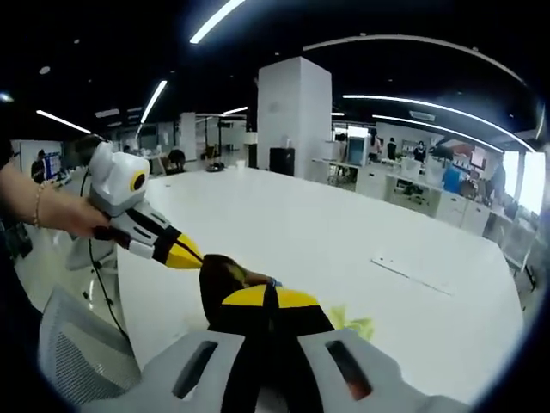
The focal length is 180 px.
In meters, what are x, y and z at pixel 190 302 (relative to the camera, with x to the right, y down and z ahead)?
(-0.163, 0.193, 0.307)

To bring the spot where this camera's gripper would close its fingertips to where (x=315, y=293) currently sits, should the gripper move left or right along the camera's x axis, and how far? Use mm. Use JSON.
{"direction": "right", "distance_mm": 84}

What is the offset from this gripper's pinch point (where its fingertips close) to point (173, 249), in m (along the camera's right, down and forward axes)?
(-0.125, -0.007, 0.059)

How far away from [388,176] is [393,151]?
3.585 meters

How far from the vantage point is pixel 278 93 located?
272.7 cm

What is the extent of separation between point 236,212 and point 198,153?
611.2 centimetres

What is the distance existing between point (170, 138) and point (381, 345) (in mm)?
6897

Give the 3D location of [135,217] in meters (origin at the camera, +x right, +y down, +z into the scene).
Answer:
(-0.172, 0.013, 0.185)

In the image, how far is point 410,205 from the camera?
2.982m

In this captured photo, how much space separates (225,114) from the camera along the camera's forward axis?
560.9 cm

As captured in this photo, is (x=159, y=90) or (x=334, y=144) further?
(x=159, y=90)

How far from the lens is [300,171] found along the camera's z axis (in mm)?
2917

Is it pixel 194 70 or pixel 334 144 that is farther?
pixel 194 70

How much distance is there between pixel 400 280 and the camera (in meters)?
0.348

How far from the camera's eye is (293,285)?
14.70 inches

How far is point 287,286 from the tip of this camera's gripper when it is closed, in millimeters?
268

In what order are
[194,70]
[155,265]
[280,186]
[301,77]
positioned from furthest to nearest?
[194,70], [301,77], [280,186], [155,265]

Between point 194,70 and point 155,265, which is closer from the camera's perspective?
point 155,265

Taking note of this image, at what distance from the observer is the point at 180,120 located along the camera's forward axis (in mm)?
5271

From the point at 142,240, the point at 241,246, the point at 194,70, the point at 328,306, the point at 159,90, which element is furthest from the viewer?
the point at 159,90

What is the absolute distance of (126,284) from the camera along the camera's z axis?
30.9cm

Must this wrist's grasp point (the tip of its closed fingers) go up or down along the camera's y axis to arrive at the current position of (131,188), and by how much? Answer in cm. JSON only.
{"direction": "up", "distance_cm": 7.7}

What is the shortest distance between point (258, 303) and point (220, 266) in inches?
5.17

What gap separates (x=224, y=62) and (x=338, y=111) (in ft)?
13.954

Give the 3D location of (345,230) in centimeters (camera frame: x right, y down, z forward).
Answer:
(26.5, 8.1, 60.3)

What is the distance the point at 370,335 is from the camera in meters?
0.222

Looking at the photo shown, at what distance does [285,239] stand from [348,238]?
0.208 meters
